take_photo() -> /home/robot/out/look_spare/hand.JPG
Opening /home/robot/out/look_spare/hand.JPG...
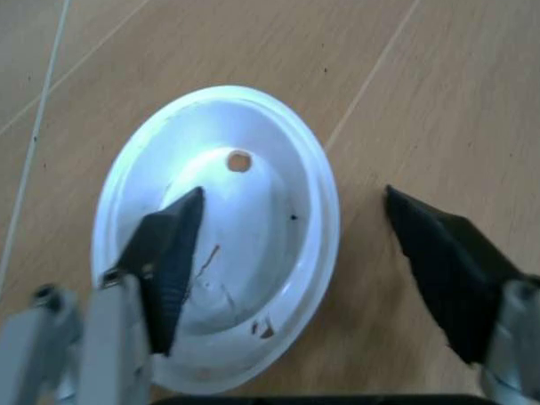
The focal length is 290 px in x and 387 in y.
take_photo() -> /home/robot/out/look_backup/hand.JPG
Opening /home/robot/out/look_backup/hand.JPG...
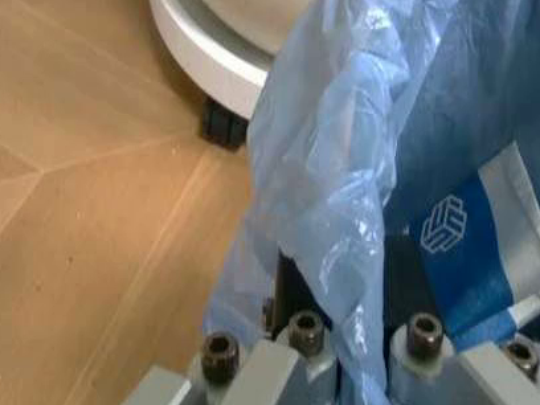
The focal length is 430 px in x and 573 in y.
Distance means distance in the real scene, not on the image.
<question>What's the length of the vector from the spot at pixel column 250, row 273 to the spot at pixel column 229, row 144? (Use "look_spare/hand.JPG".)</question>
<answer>Somewhere around 2.0 inches.</answer>
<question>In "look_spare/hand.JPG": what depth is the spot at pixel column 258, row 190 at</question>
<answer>It's 5.4 inches away.</answer>
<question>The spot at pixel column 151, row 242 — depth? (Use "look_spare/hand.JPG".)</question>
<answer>3.7 inches from the camera.</answer>
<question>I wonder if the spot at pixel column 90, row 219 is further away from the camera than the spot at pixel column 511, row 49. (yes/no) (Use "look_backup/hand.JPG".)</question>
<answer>Yes</answer>
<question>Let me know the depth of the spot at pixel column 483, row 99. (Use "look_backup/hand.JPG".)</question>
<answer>Around 7.5 inches.</answer>
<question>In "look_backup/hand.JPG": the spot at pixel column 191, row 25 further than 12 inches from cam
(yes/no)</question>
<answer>Yes</answer>
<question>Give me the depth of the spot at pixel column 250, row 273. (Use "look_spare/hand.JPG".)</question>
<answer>Roughly 5.0 inches.</answer>
